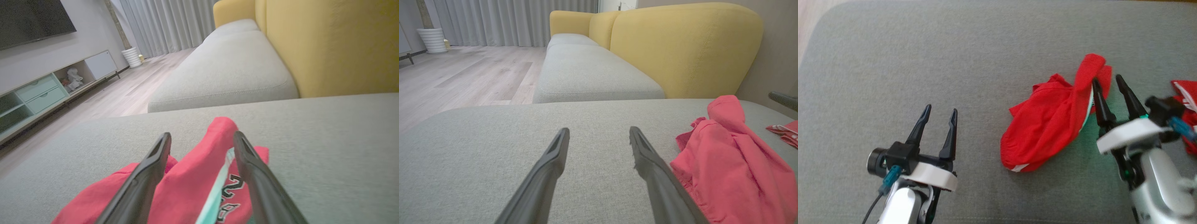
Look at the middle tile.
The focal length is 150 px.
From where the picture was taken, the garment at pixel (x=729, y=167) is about 15.8 cm away.
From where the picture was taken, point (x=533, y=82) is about 153.8 cm away.
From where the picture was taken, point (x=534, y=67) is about 199.8 cm away.
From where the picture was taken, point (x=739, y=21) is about 50.6 cm away.
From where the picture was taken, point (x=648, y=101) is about 45.4 cm away.
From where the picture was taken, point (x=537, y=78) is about 164.4 cm away.
